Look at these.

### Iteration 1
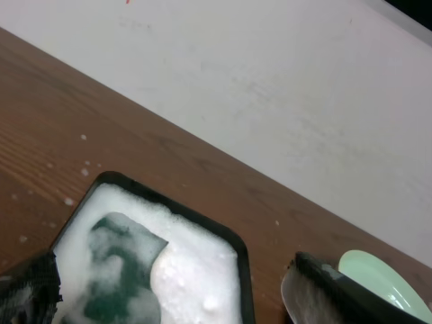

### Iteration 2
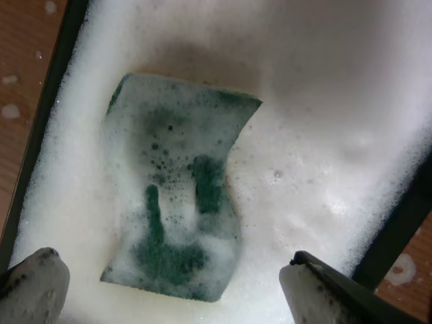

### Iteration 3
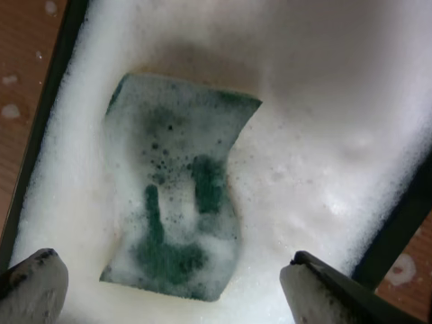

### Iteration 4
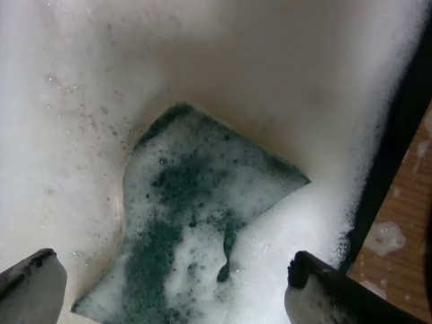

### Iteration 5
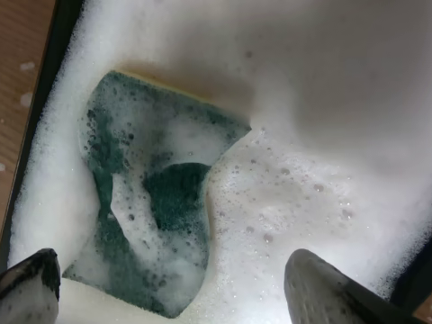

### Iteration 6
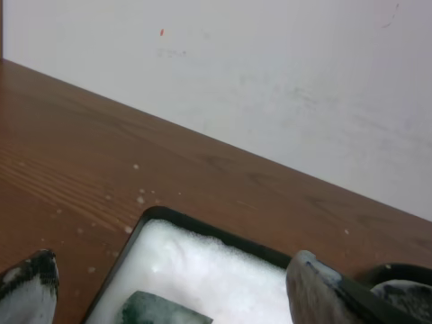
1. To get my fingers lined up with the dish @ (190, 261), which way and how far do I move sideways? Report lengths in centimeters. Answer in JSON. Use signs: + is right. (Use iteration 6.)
{"right_cm": 1.6}
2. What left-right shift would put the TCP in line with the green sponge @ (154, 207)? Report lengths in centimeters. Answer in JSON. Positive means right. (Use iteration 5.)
{"right_cm": -0.9}
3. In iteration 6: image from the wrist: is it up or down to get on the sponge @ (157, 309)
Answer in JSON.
{"value": "down"}
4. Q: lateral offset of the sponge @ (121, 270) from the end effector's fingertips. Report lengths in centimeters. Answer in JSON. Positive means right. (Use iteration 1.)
{"right_cm": -4.2}
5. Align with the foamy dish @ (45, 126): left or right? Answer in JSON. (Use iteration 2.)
{"value": "left"}
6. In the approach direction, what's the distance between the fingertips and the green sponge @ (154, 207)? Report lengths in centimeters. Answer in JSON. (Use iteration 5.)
{"value_cm": 4.6}
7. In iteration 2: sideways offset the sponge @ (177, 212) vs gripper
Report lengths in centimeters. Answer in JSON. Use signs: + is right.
{"right_cm": 0.2}
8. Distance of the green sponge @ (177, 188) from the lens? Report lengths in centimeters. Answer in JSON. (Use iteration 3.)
{"value_cm": 16.0}
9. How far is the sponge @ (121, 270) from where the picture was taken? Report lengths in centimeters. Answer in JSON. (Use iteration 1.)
{"value_cm": 24.1}
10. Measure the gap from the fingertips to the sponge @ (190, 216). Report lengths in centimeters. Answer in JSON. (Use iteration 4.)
{"value_cm": 4.8}
